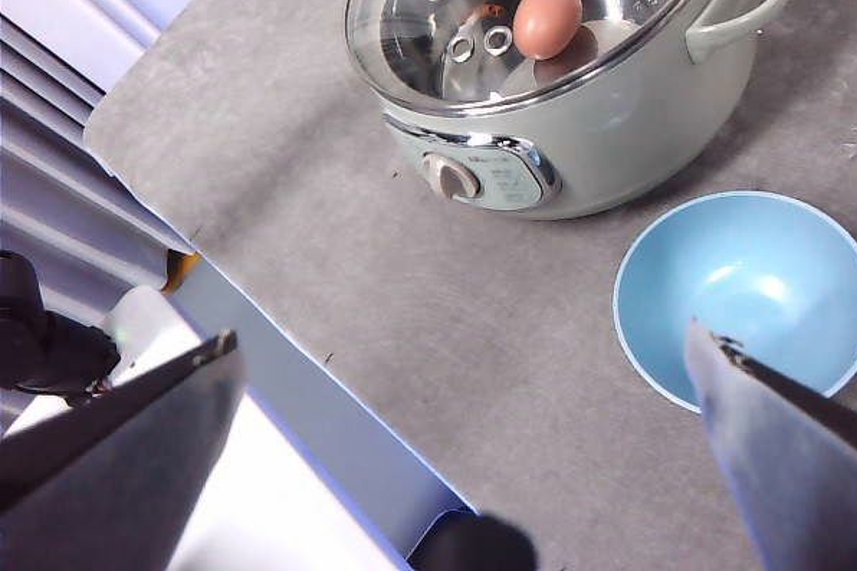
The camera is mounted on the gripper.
Distance from the claw tips to the brown egg at column 548, row 19 is estimated at 0.332 meters.
